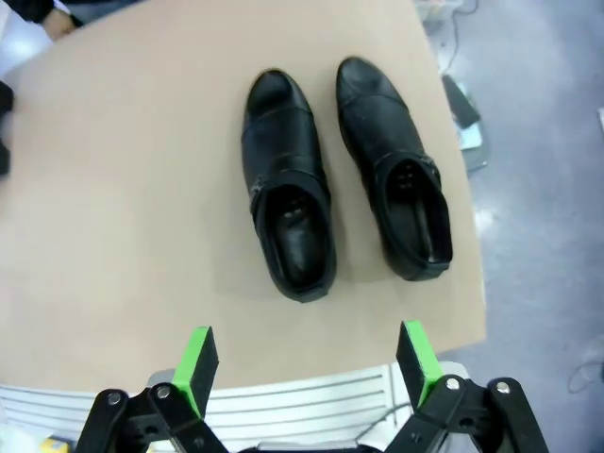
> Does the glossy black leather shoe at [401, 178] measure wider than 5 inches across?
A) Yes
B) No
B) No
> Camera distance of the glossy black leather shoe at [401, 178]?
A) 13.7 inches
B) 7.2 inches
A) 13.7 inches
